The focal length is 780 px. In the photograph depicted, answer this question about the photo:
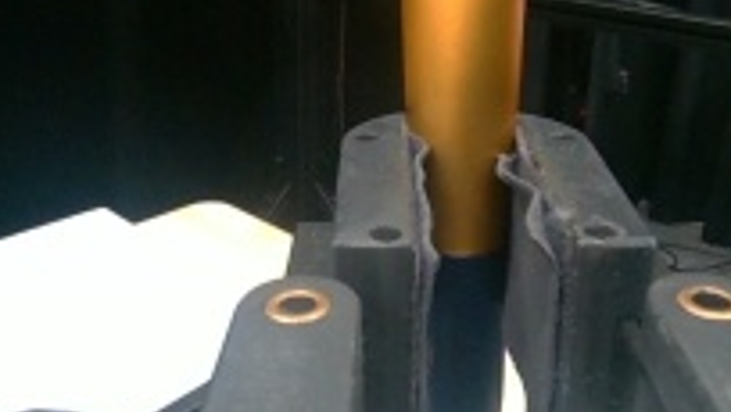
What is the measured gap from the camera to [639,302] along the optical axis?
7.3 cm

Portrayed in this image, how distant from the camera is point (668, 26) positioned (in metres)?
0.976

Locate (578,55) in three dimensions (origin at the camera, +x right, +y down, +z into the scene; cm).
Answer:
(43.3, -30.6, 154.3)

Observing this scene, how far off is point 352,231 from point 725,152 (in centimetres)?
208.7

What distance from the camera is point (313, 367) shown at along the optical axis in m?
0.062

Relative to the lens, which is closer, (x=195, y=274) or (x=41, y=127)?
(x=195, y=274)

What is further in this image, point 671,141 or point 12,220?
point 671,141

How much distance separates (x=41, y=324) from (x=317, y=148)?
3.428ft

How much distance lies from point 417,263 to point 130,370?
0.388m

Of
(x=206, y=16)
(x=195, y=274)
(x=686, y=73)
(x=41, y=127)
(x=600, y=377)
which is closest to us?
(x=600, y=377)

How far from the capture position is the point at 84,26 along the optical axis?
4.060ft

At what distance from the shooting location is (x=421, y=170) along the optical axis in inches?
3.47

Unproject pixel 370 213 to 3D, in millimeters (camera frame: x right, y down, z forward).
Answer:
(1, 1, 79)

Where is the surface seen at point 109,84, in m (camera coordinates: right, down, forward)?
(-0.426, -0.205, 1.301)

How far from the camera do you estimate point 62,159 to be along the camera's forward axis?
1290 mm

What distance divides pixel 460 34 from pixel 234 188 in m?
1.507

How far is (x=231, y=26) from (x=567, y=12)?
0.649 meters

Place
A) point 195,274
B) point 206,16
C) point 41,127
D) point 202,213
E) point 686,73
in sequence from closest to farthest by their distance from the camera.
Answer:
point 195,274 < point 202,213 < point 41,127 < point 206,16 < point 686,73

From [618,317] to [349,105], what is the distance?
145.1 cm

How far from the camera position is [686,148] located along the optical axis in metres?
2.046

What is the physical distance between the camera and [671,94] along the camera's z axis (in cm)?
199.5

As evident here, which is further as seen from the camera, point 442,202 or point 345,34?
point 345,34

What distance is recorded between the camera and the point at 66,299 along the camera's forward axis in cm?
49.1
